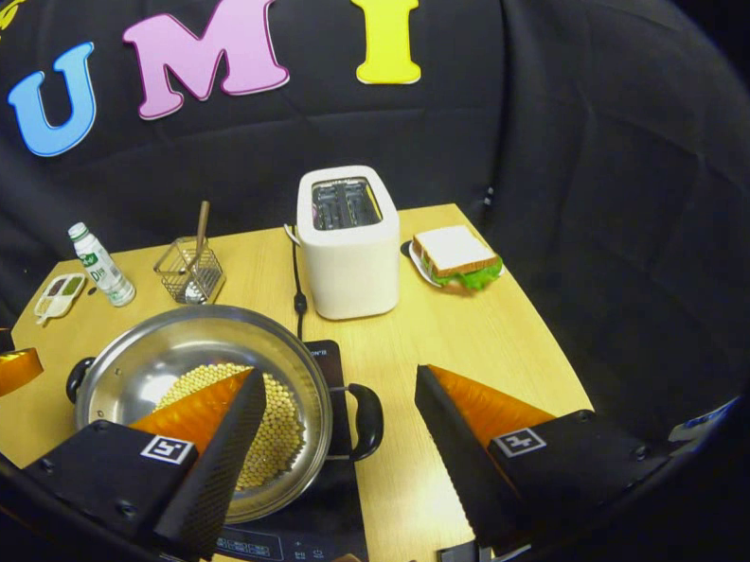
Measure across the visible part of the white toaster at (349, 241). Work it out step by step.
Actual size ≈ 12.3 cm
Edges: (301, 247), (400, 235)
Size in the image = √((400 - 301)² + (247 - 235)²) = 100 px
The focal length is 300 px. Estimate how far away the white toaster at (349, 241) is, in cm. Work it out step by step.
Depth = focal length × actual size / size in the image = 300 × 12.3 / 100 = 36.9 cm
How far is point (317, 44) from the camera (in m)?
0.587
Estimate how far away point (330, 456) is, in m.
0.232
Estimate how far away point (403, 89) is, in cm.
68.7
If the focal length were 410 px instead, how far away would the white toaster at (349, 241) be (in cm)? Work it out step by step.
Depth = focal length × actual size / size in the image = 410 × 12.3 / 100 = 50.4 cm
